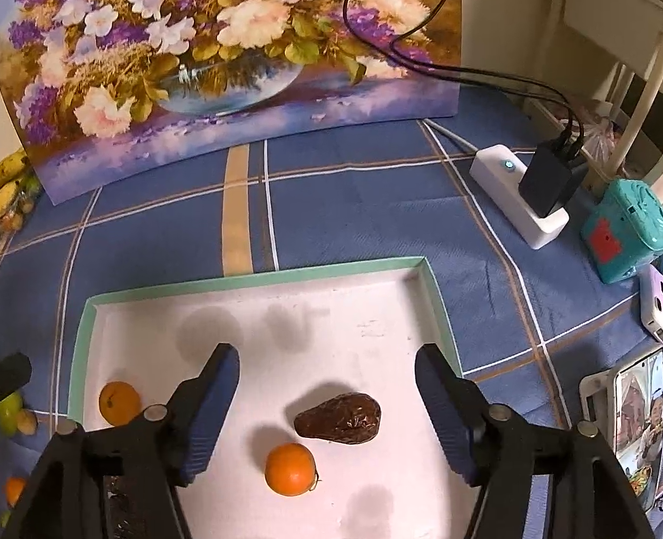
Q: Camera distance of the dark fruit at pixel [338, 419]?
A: Its depth is about 176 millimeters.
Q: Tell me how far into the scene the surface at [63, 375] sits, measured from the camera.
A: 213 millimeters.
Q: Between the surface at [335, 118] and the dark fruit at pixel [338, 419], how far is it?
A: Around 314 millimeters.
